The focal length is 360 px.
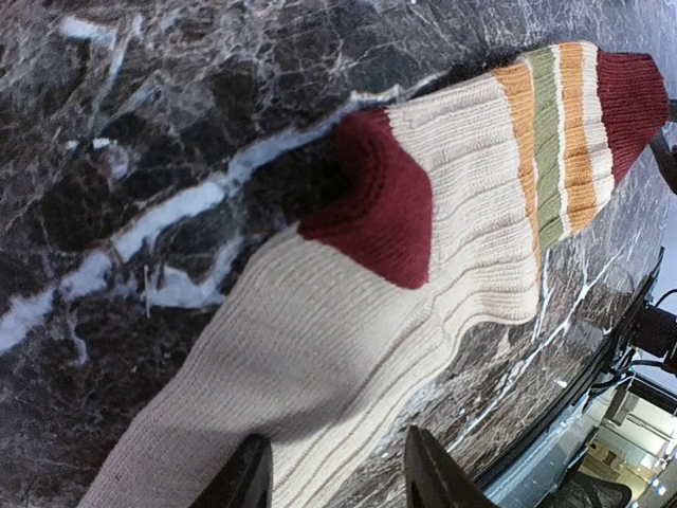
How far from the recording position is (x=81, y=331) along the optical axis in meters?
0.061

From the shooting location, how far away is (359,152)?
71 mm

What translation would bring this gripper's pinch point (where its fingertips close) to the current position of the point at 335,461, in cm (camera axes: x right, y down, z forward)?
(0.0, 1.5, 1.6)

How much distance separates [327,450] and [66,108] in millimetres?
113

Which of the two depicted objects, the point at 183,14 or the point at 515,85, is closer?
the point at 183,14

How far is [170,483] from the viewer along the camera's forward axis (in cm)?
7.9

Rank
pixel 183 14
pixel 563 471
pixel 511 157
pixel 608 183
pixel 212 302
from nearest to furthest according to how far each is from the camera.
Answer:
1. pixel 183 14
2. pixel 212 302
3. pixel 511 157
4. pixel 608 183
5. pixel 563 471

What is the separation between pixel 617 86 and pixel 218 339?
18.5 centimetres

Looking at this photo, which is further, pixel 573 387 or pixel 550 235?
pixel 573 387

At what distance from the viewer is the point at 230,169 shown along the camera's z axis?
6.8 cm

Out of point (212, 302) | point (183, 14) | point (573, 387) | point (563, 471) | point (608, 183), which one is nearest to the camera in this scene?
point (183, 14)

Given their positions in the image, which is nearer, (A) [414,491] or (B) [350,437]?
(A) [414,491]

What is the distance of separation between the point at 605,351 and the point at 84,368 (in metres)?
0.478

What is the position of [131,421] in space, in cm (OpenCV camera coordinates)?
(-4.8, 4.0, 7.2)

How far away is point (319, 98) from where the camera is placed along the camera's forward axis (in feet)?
0.240

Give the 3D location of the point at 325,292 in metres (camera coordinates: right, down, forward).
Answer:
(-0.001, 0.008, 0.084)

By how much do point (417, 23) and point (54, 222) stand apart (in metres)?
0.094

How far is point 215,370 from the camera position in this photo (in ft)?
0.255

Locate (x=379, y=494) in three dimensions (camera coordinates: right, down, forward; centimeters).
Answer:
(2.3, 11.2, 14.4)

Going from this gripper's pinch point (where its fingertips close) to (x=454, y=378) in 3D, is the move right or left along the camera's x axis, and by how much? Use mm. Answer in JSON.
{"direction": "right", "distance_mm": 49}

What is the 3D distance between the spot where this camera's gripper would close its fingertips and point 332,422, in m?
0.009

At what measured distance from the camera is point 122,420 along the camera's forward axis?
7.1 centimetres

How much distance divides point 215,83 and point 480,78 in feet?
0.232

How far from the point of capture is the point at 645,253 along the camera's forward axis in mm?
335

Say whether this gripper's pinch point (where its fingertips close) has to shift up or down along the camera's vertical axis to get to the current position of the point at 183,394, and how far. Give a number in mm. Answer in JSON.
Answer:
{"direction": "up", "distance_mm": 22}

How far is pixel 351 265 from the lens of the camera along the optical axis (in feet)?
0.276

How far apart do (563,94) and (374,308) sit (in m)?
0.109
